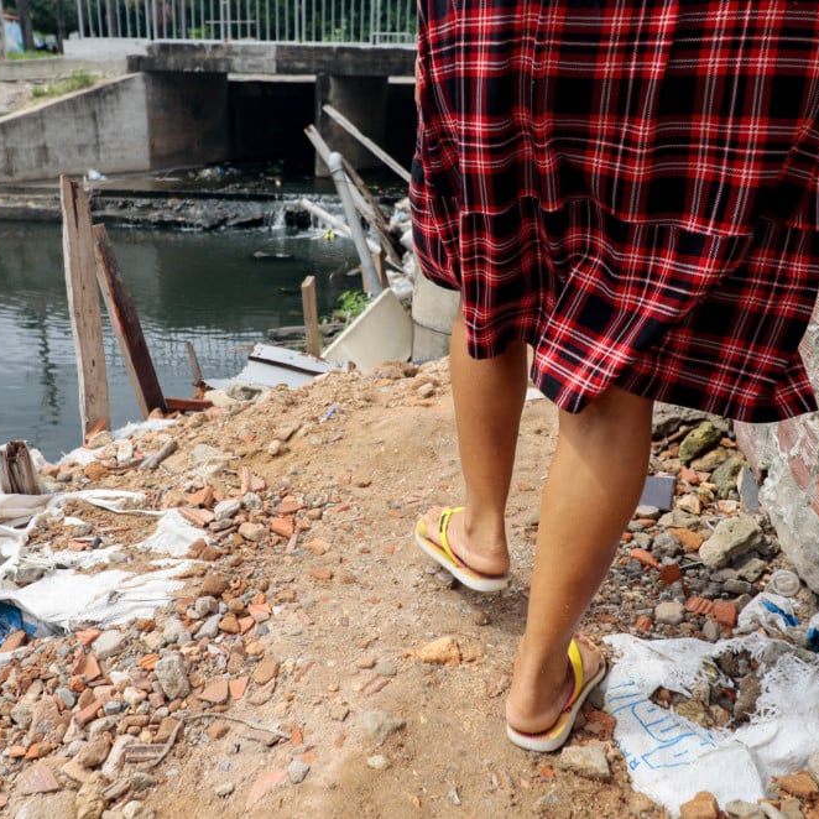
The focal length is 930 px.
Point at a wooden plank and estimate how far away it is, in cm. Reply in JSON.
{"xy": [85, 308], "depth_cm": 288.5}
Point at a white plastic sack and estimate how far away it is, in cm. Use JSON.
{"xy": [61, 572], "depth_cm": 173.9}
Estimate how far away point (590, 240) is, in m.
1.010
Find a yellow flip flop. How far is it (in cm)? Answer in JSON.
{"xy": [568, 713], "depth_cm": 112.4}
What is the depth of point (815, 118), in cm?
91.9
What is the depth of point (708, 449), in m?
1.749
